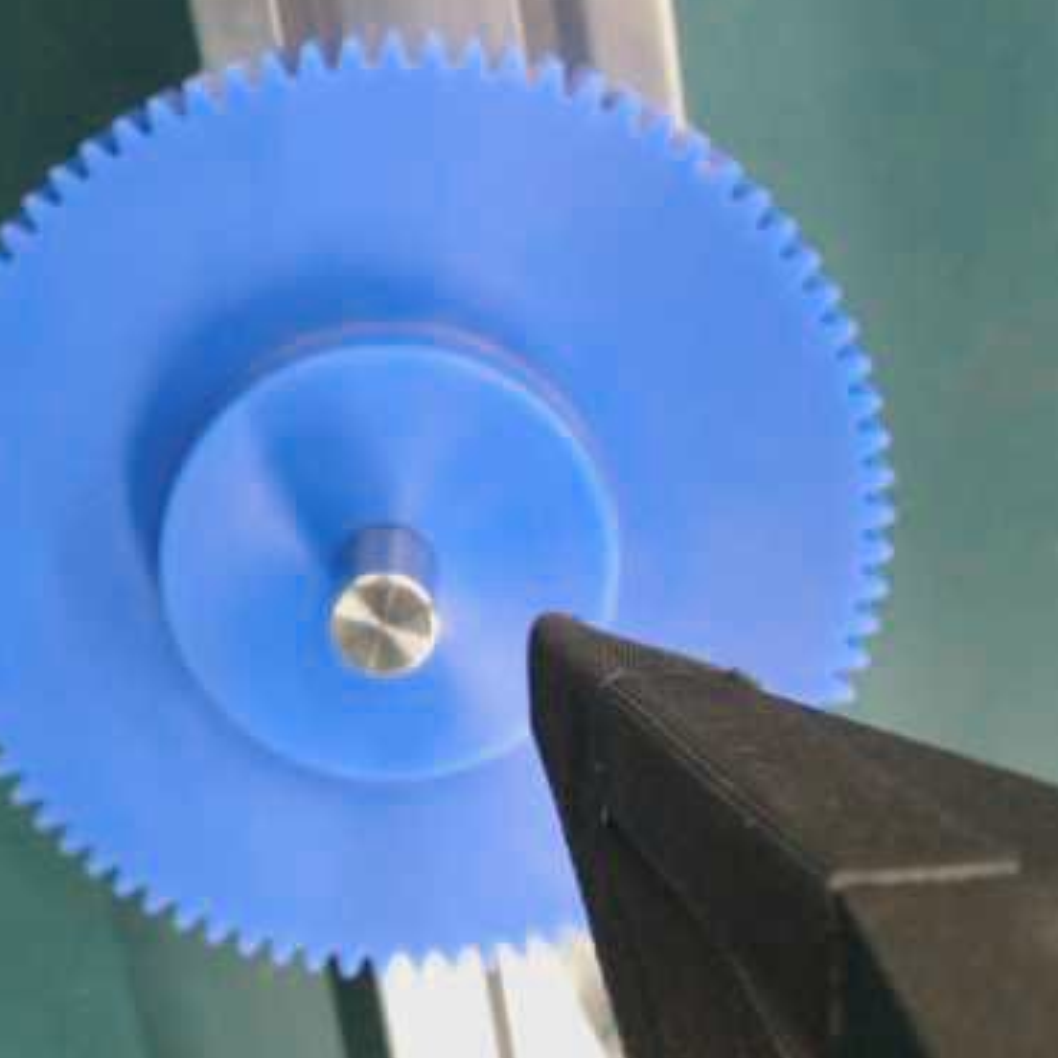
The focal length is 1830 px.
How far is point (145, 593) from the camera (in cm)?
21.9
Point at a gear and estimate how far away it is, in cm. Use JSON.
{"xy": [432, 343], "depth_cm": 20.2}
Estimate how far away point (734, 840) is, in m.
0.109
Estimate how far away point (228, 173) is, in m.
0.204
